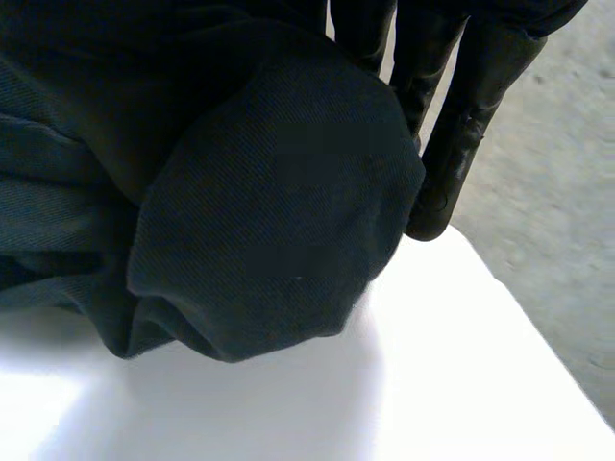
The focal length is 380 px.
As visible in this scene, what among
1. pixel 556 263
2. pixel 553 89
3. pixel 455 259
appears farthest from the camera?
pixel 556 263

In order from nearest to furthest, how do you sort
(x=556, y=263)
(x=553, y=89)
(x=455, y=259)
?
1. (x=455, y=259)
2. (x=553, y=89)
3. (x=556, y=263)

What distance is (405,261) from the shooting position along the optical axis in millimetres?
307

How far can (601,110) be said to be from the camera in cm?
46.7

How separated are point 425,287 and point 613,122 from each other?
401 mm

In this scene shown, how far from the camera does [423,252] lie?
1.154ft

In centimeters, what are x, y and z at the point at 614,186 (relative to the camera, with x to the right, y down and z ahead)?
(41.1, -5.4, 49.7)

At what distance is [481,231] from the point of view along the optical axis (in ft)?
1.776

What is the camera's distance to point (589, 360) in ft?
1.947

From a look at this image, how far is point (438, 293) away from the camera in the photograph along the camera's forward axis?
0.877 ft

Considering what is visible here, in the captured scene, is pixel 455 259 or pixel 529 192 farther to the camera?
pixel 529 192

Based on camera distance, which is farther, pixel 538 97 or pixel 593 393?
pixel 593 393

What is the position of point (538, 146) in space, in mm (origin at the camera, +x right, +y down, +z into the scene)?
(307, -106, 491)

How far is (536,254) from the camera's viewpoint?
1.781 feet

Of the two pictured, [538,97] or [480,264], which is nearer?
[480,264]

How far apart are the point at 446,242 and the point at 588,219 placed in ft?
0.829

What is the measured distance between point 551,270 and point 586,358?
0.175m

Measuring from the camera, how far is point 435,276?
11.98 inches

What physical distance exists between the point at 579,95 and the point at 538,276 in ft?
0.827

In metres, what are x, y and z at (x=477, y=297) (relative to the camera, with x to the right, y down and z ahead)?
(0.133, 0.054, 0.291)

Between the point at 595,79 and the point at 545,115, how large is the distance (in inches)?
2.53

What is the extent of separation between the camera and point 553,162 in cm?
49.6

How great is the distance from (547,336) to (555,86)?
0.373 metres
